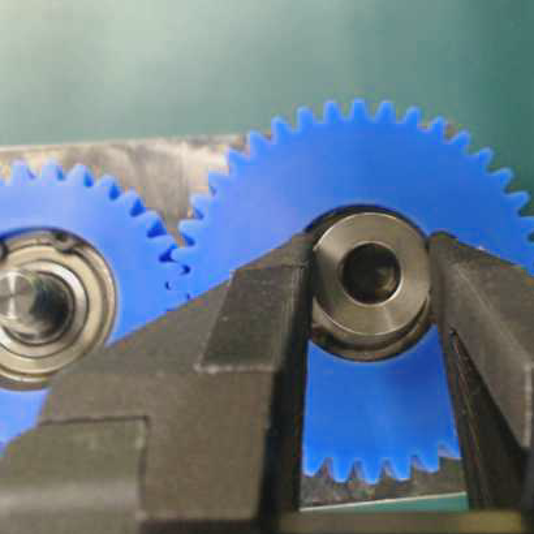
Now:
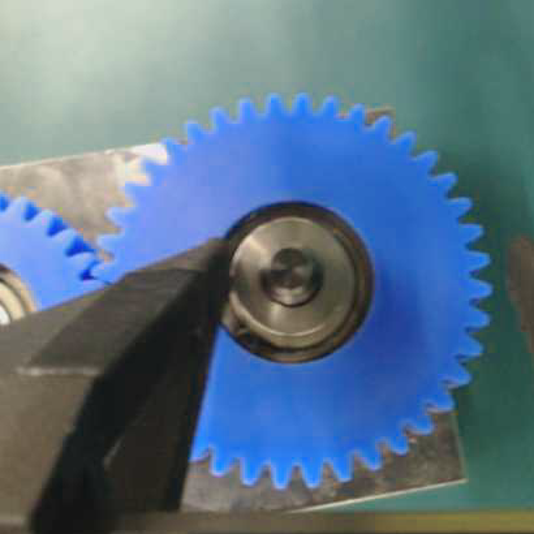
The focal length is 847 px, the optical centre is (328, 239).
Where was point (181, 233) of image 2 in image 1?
[261, 225]
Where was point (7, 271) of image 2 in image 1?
[87, 247]
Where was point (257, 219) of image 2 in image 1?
[335, 217]
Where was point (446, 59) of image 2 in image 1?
[502, 79]
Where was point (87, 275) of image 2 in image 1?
[167, 257]
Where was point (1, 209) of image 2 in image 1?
[87, 185]
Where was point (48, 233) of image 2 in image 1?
[131, 213]
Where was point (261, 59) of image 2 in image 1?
[323, 62]
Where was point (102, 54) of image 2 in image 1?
[168, 42]
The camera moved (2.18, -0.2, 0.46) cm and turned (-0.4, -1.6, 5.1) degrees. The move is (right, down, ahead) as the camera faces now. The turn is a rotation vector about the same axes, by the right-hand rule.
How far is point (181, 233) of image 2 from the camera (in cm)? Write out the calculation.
Same point in image 1: (261, 225)
Lens distortion: small
Without the rotation = (261, 225) rotated by (0.4, 1.6, -5.1) degrees = (283, 224)
Shift in x = 283 − 181 = 102 px
Pixels from centre = 283 − 328 = -45 px
Depth = (focal length × move right − pixels from centre × move ahead) ÷ shift = (847 × 2.18 − (-45) × 0.46) ÷ 102 = (1846.46 − (-20.7)) ÷ 102 = 1867.16 ÷ 102 = 18.3 cm
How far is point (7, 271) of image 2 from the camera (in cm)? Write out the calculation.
Same point in image 1: (87, 247)
Lens distortion: small
Without the rotation = (87, 247) rotated by (0.4, 1.6, -5.1) degrees = (114, 261)
Shift in x = 114 − 7 = 107 px
Pixels from centre = 114 − 328 = -214 px
Depth = (focal length × move right − pixels from centre × move ahead) ÷ shift = (847 × 2.18 − (-214) × 0.46) ÷ 107 = (1846.46 − (-98.44)) ÷ 107 = 1944.9 ÷ 107 = 18.2 cm
